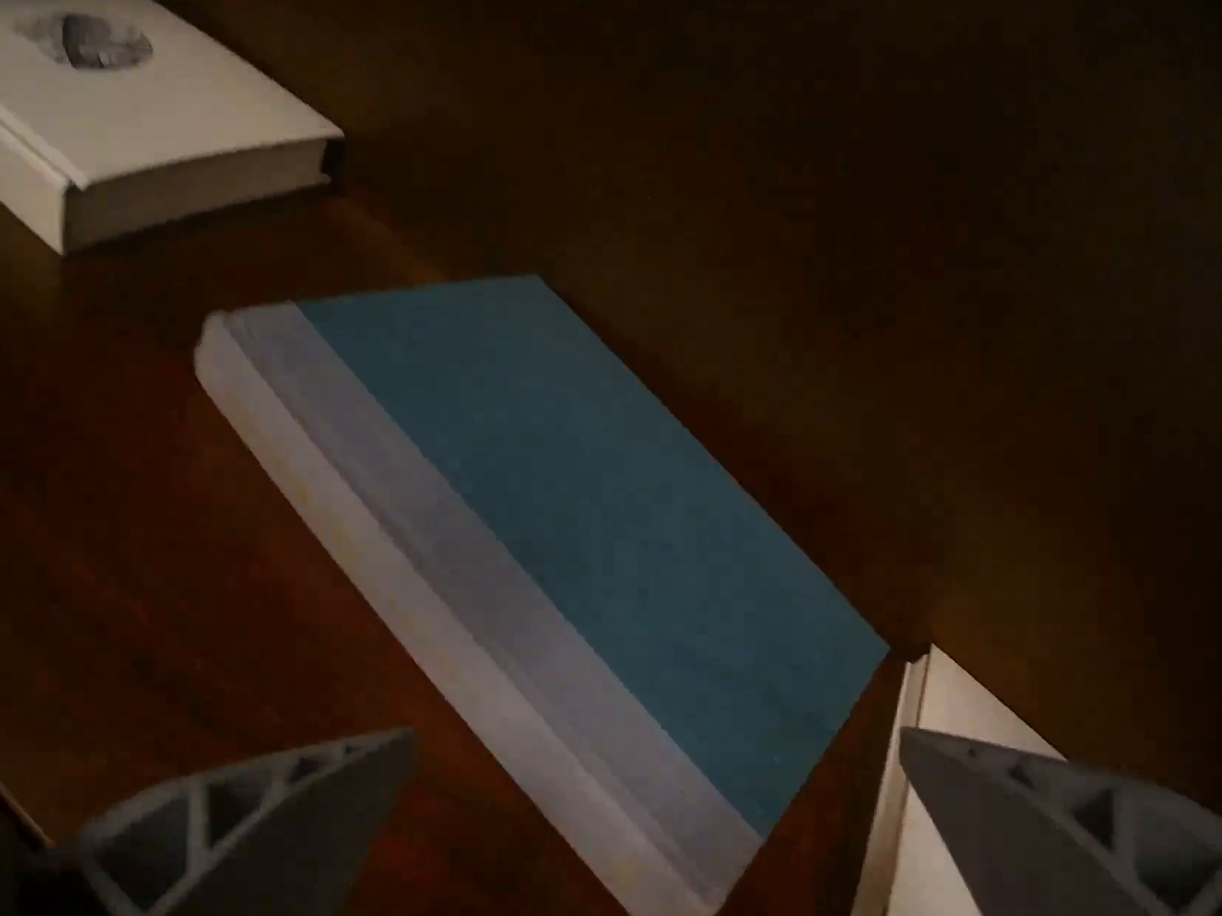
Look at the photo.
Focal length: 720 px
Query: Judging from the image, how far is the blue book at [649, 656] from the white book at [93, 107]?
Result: approx. 12.7 in
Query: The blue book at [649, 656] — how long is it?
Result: approx. 9.4 in
